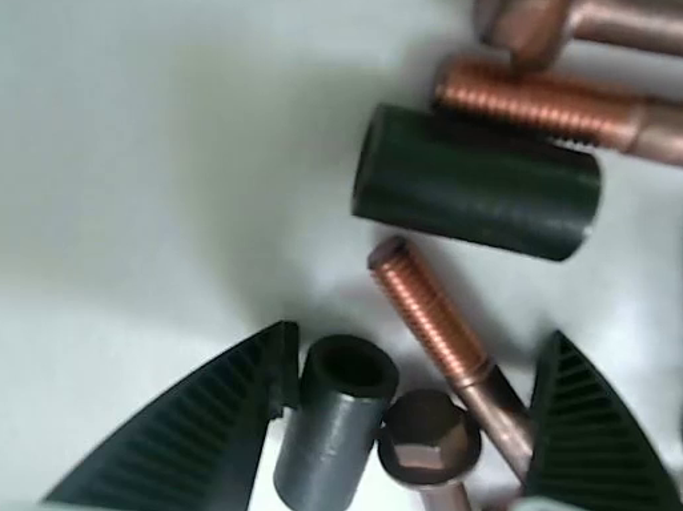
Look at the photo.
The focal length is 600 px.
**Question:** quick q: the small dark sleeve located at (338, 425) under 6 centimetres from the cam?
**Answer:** no

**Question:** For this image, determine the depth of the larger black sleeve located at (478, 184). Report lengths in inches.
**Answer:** 3.9

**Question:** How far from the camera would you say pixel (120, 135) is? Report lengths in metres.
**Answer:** 0.115

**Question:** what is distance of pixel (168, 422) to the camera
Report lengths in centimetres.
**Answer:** 9.8

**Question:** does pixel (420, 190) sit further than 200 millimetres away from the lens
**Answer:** no

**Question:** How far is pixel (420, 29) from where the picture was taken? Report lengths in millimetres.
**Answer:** 101

